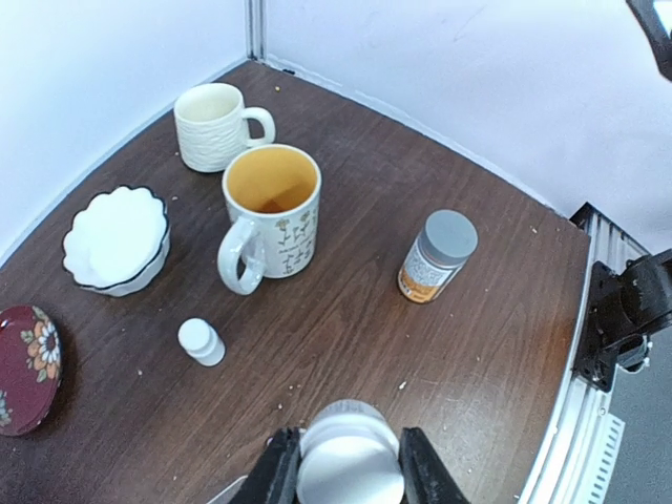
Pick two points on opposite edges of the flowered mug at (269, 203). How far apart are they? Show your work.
Physical size ≈ 13.6 cm
Endpoints: (265, 277), (274, 144)
Size in pixels = √((274 - 265)² + (277 - 144)²) = 133 px
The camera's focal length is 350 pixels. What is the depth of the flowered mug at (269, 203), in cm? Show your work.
Depth = focal length · physical size / size in pixels = 350 · 13.6 / 133 = 35.8 cm
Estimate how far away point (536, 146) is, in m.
0.505
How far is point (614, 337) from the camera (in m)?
0.362
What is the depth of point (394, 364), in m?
0.355
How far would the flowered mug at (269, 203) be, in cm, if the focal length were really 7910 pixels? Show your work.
Depth = focal length · physical size / size in pixels = 7910 · 13.6 / 133 = 808.8 cm
